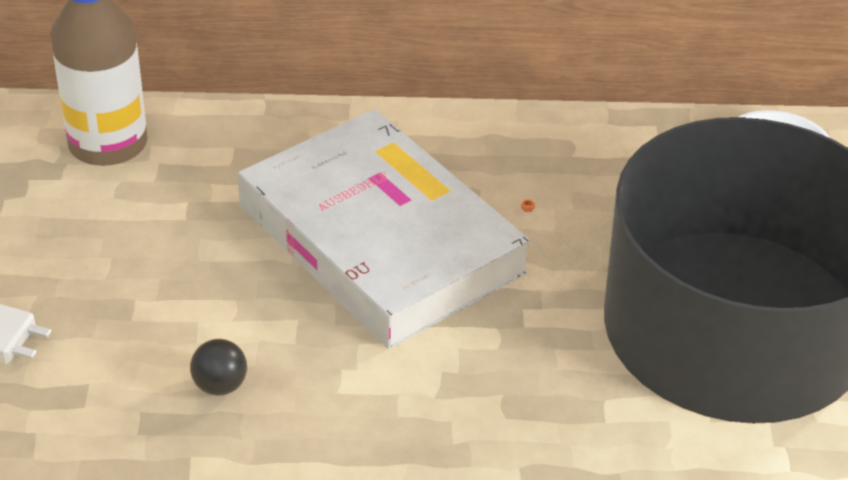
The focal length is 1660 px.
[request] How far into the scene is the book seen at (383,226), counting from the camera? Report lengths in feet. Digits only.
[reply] 4.1
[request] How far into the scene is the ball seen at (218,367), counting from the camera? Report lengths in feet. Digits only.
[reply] 3.7
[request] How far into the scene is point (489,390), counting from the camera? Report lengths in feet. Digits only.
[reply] 3.8
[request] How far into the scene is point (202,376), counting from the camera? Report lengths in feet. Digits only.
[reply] 3.7
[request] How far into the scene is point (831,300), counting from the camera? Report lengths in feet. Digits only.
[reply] 4.1
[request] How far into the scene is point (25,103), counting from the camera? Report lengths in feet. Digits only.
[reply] 4.6
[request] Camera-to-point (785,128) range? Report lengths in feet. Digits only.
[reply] 4.0
